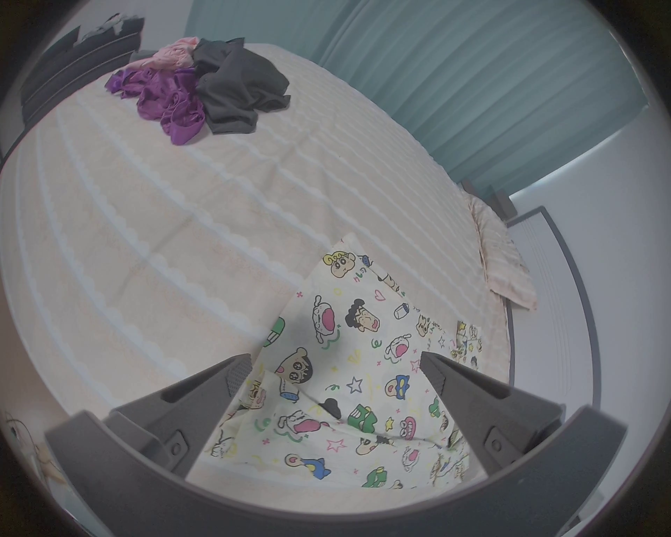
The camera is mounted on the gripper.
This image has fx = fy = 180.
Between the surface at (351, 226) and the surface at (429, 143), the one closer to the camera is the surface at (351, 226).
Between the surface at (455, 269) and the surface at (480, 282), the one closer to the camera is the surface at (455, 269).
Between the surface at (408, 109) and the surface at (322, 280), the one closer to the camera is the surface at (322, 280).
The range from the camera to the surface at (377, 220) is 0.36 meters.
